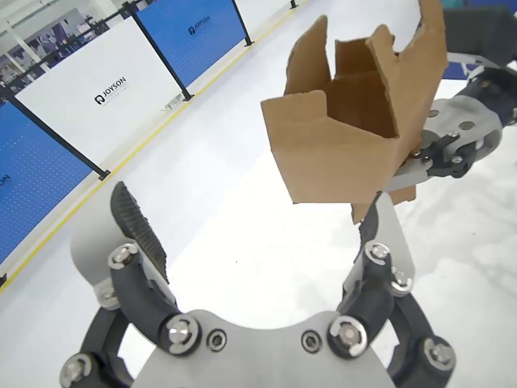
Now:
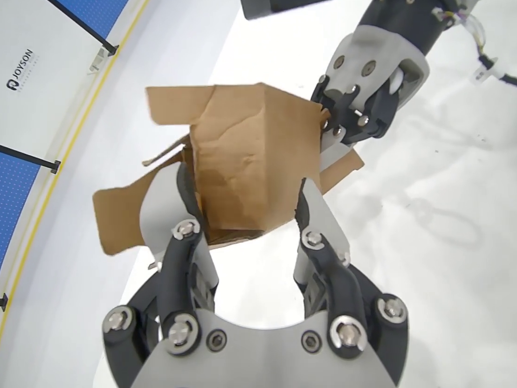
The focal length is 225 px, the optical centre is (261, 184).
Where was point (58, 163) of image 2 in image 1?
[108, 172]
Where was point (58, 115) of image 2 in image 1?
[125, 134]
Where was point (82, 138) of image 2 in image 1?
[137, 158]
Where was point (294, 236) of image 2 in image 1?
[329, 281]
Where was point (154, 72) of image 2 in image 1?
[216, 121]
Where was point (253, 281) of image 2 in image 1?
[280, 315]
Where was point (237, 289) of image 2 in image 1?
[261, 319]
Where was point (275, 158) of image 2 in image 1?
[358, 185]
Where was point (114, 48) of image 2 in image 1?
[190, 96]
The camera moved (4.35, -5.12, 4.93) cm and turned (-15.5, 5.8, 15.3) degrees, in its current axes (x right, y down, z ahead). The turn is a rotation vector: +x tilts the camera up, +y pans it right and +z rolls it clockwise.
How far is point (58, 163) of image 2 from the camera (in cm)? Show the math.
Same point in image 1: (108, 172)
Lens distortion: too large to triangulate
Estimated depth ≈ 206.5 cm
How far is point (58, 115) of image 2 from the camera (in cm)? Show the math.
Same point in image 1: (125, 134)
Lens distortion: too large to triangulate
Estimated depth ≈ 204.4 cm
